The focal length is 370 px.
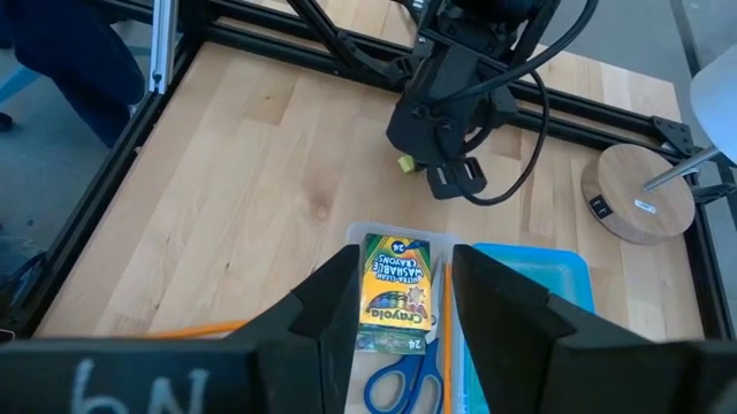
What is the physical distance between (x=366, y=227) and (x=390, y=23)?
0.381m

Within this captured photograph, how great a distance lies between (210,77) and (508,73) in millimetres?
405

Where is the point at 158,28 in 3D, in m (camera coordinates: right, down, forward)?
(-0.260, -0.220, 0.454)

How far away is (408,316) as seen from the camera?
1.193 feet

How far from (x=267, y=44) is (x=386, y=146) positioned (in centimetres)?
22.6

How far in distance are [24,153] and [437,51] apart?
1.561 metres

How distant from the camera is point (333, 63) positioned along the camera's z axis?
0.522 meters

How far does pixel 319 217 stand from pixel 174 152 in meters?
0.194

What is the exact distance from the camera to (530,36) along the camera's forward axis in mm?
268

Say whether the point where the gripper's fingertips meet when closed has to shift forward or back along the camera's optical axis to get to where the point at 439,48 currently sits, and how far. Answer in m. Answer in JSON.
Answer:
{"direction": "forward", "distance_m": 0.172}

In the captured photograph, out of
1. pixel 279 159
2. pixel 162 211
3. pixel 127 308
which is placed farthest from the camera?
pixel 279 159

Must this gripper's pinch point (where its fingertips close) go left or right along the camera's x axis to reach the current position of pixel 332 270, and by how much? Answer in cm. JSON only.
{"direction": "left", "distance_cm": 1.9}

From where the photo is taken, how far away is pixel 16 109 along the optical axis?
131.2 centimetres

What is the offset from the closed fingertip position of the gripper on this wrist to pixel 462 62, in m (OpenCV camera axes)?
(0.060, -0.125, 0.164)

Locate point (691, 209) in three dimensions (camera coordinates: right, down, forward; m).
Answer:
(0.433, 0.006, 0.488)

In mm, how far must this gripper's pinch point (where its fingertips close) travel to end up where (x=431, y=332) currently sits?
310

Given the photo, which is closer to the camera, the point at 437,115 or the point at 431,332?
the point at 437,115

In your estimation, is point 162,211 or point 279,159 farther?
point 279,159

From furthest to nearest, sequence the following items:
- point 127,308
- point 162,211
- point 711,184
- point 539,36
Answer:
point 711,184 > point 162,211 > point 127,308 > point 539,36

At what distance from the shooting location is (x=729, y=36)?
2238 mm

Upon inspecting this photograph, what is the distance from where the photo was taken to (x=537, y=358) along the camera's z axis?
6.3cm

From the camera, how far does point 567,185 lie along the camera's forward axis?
20.40 inches

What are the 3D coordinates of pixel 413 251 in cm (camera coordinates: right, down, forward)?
(5.0, 5.0, 40.3)

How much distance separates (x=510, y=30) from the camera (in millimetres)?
275

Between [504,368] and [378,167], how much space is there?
418 millimetres

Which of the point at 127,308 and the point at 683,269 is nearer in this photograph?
the point at 127,308

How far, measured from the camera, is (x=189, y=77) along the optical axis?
0.498m
